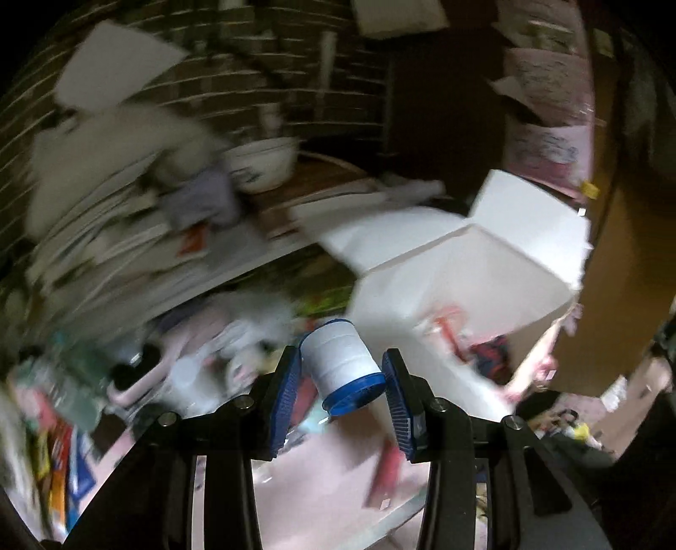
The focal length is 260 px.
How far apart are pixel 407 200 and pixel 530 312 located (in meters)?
0.310

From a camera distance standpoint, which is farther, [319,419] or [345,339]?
[319,419]

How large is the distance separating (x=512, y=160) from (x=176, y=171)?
61.6cm

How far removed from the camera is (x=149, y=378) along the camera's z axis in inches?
9.07

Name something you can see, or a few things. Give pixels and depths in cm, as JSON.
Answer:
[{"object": "white box", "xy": [473, 271], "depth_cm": 28.2}]

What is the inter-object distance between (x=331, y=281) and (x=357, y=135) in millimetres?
528

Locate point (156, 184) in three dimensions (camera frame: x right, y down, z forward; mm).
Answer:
(-289, -166, 319)

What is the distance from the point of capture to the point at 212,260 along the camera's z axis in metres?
0.294

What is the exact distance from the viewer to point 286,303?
1.183 feet

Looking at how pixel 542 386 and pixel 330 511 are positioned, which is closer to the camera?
pixel 330 511

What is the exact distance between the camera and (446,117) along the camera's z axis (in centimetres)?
48.6

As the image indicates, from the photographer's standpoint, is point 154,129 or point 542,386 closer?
point 542,386

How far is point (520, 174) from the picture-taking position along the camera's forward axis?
0.389 m

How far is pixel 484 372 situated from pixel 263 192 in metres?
0.338

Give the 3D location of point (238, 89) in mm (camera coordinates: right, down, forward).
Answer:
(-225, -450, 429)

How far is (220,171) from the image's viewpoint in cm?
30.1

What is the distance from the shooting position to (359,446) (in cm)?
21.8

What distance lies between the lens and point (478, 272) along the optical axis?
277 mm
